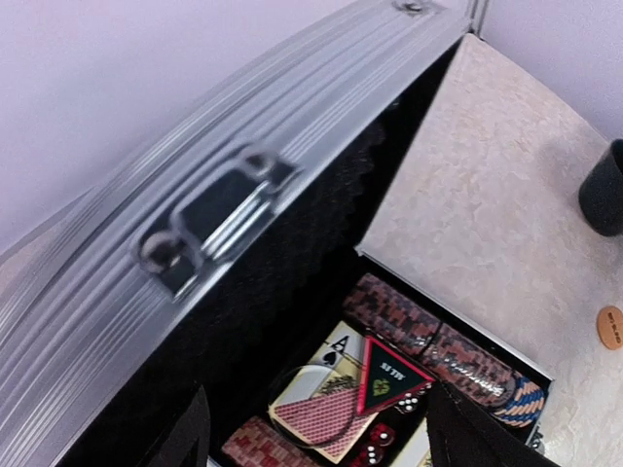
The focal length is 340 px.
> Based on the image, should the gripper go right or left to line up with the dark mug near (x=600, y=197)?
right
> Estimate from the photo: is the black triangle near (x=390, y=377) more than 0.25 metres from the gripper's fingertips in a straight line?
no
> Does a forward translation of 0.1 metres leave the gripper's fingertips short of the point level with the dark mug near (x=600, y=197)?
yes
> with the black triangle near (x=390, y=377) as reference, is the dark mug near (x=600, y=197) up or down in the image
up
